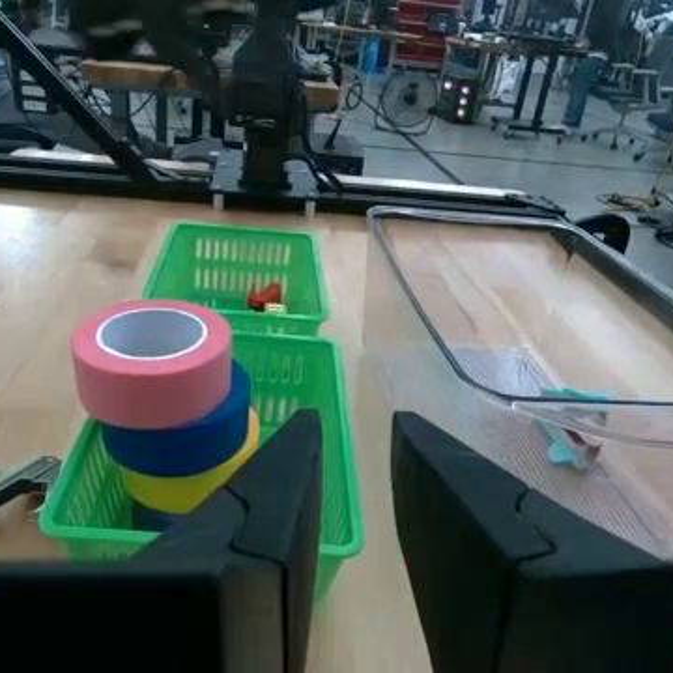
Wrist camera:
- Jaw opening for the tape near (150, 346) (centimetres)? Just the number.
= 5.6
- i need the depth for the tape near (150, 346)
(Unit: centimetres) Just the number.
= 23.6
